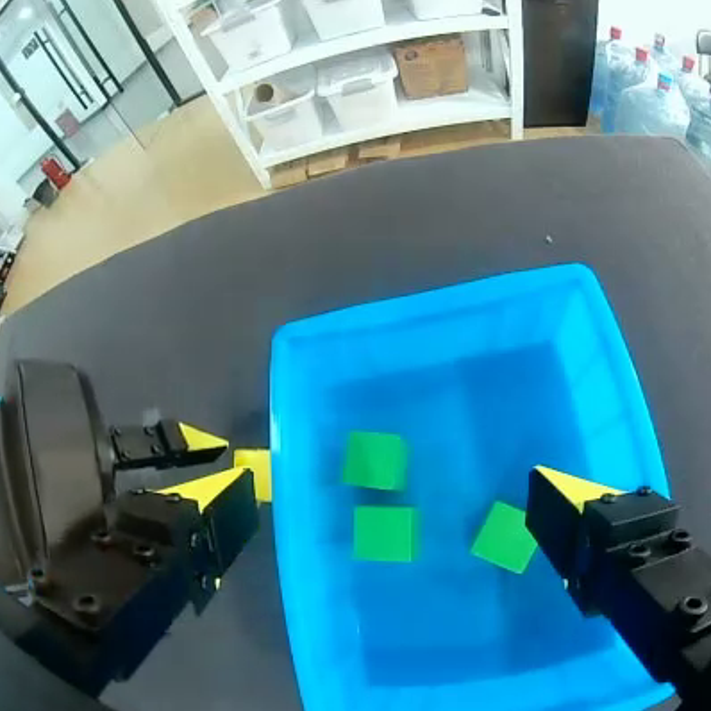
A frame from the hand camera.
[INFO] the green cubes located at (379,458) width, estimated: 3 cm
